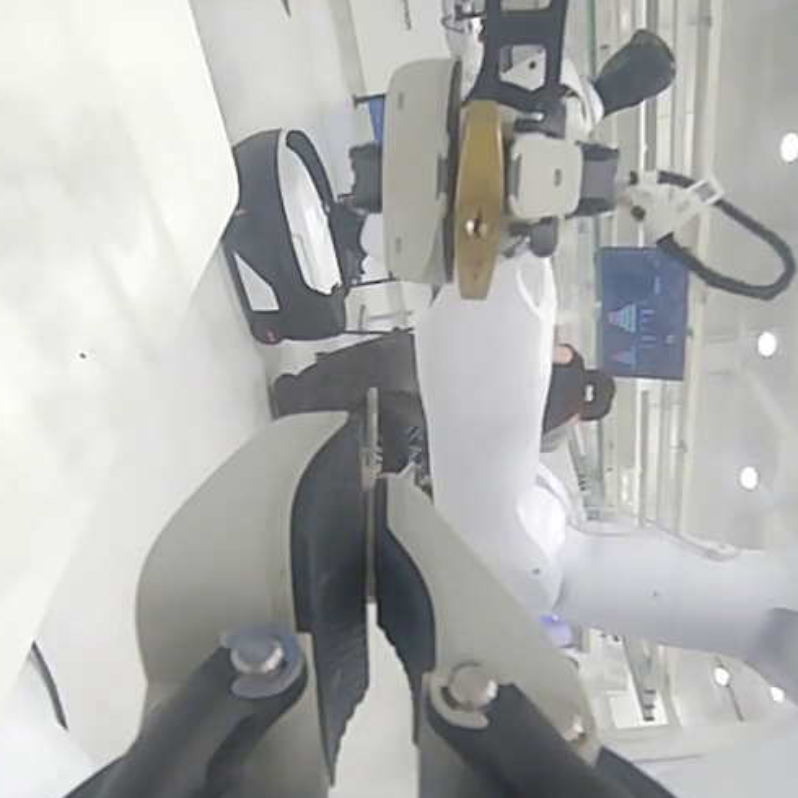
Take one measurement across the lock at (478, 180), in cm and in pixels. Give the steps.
True size ≈ 5.0 cm
Edges: (477, 105), (481, 297)
Size in pixels = √((481 - 477)² + (297 - 105)²) = 192 px
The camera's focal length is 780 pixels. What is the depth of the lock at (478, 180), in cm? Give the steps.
Depth = focal length · true size / size in pixels = 780 · 5.0 / 192 = 20.3 cm
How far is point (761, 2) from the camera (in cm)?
450.7
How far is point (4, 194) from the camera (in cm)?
33.3
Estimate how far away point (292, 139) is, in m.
2.72
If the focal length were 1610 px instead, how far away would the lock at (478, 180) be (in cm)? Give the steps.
Depth = focal length · true size / size in pixels = 1610 · 5.0 / 192 = 41.9 cm
